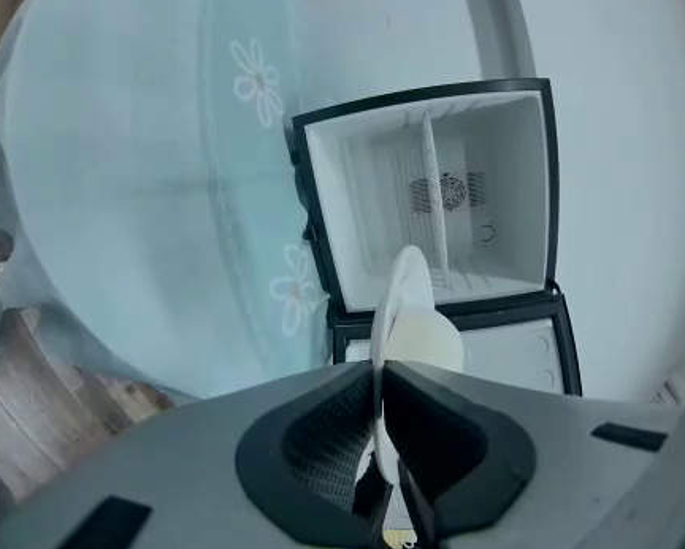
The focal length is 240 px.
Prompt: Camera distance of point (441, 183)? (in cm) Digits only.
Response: 52.3

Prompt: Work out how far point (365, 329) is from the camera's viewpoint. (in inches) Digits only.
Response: 18.2

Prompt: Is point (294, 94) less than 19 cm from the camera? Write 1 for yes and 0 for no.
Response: 0

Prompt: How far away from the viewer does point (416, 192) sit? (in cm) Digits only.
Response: 55.4

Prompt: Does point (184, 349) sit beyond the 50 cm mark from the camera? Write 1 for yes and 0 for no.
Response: 0

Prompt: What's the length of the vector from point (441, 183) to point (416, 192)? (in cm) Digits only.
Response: 6.8

